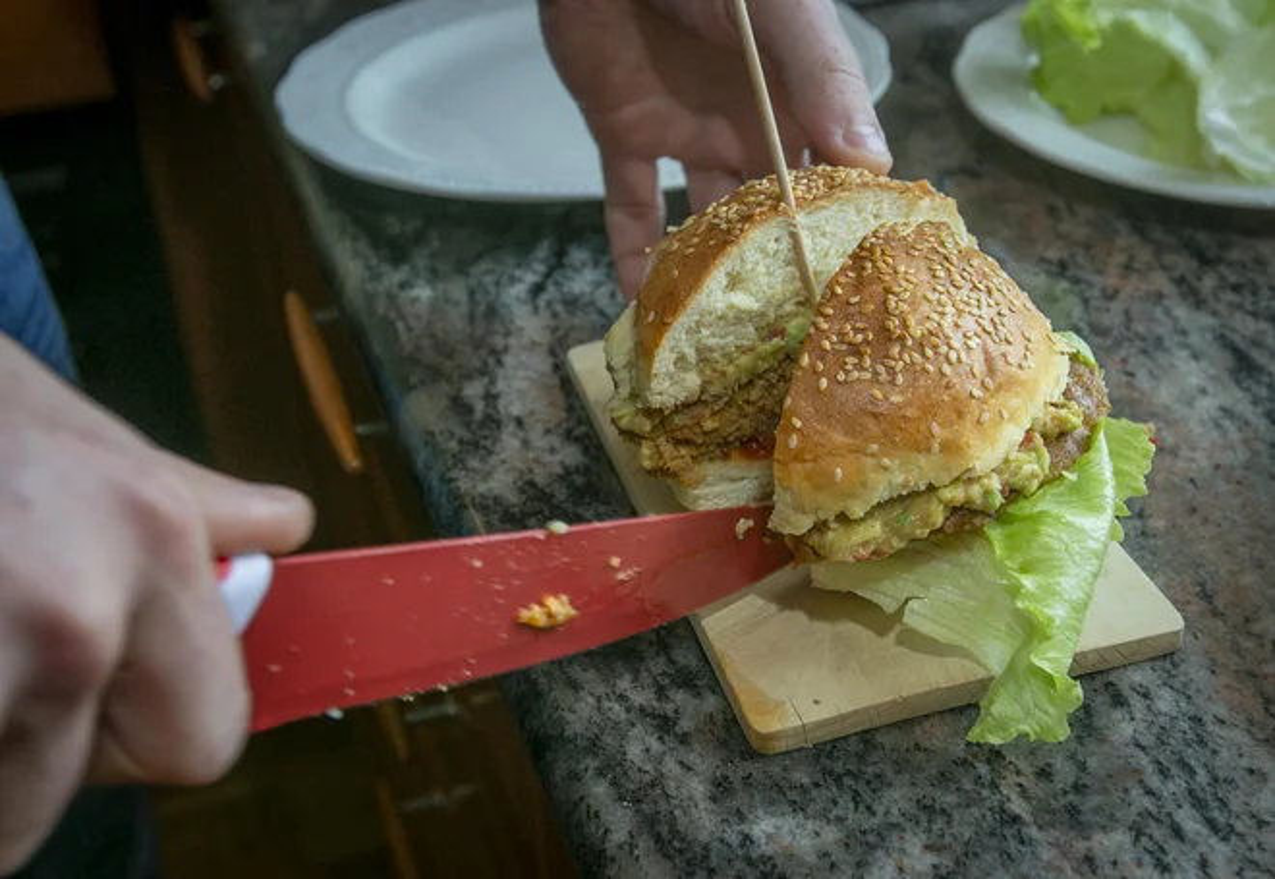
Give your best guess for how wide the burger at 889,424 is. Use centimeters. 9.8 centimeters
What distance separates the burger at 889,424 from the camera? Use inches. 19.8 inches
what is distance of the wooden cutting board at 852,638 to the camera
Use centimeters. 53.1 centimeters
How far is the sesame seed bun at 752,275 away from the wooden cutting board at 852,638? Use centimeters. 11.2 centimeters
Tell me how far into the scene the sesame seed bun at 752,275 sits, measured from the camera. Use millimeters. 552 millimeters
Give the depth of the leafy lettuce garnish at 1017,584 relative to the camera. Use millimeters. 506 millimeters
